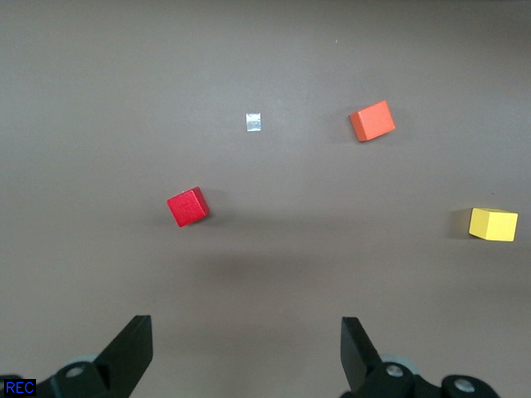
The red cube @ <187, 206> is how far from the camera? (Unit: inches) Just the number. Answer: 20
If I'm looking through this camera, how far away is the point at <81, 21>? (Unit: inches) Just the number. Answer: 20
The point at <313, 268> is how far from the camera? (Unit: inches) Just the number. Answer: 23
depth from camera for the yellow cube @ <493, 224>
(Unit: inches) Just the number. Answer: 21
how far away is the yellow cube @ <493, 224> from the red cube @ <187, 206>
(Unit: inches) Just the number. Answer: 20
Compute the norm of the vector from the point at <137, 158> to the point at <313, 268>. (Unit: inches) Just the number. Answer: 15
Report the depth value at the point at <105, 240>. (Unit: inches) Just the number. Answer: 23
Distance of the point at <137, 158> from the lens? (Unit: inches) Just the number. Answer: 22
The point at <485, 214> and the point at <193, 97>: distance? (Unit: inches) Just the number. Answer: 21
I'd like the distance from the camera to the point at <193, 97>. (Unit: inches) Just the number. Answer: 21
